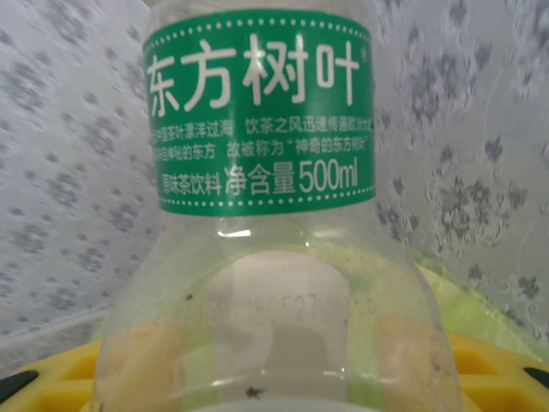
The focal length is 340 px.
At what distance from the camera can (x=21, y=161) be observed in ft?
1.248

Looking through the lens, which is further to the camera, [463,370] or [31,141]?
[31,141]

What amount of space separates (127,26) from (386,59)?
271mm

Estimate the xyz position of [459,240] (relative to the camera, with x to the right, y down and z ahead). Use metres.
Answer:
(0.133, 0.025, 0.241)

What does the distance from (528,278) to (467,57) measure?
0.141 meters

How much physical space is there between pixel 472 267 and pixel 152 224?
1.414 ft

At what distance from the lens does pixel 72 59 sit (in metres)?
0.347

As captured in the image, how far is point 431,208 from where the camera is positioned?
0.842ft

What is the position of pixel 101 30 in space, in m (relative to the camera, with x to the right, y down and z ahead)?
(-0.181, -0.183, 0.344)

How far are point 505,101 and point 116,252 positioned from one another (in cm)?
51.3

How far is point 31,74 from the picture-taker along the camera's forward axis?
0.339m

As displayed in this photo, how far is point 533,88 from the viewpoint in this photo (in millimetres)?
178

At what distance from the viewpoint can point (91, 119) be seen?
389mm

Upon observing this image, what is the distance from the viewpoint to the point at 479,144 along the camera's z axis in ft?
0.691

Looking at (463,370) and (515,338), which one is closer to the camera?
(463,370)

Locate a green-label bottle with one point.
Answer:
(257, 112)

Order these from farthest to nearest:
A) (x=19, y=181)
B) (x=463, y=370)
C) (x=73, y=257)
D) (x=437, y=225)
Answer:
1. (x=73, y=257)
2. (x=19, y=181)
3. (x=437, y=225)
4. (x=463, y=370)

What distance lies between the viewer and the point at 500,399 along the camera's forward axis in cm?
5.8
